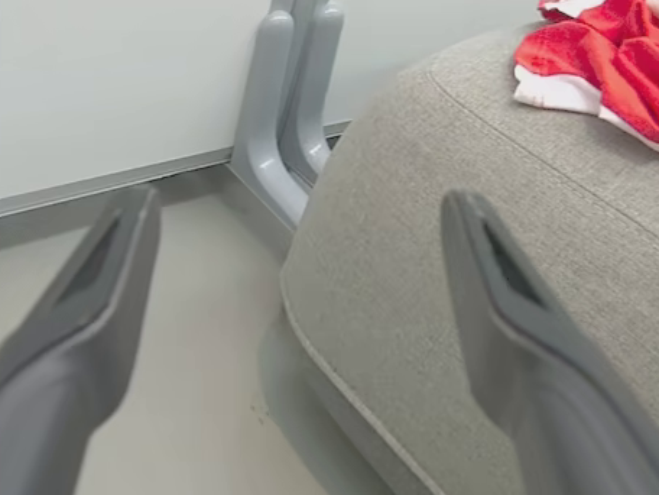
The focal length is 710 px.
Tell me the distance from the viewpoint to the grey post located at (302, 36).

From the lens, the grey post located at (302, 36) is about 71.4 centimeters away.

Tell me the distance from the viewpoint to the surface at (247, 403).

From the lens, the surface at (247, 403) is about 61.1 centimeters away.

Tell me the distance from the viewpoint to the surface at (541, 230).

From the lens, the surface at (541, 230) is about 38.0 centimeters away.

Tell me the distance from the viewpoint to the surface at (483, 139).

From the lens, the surface at (483, 139) is about 40.7 centimeters away.

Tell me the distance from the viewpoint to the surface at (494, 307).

From the lens, the surface at (494, 307) is about 8.6 centimeters away.

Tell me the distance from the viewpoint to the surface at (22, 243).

From the lens, the surface at (22, 243) is about 66.3 centimeters away.

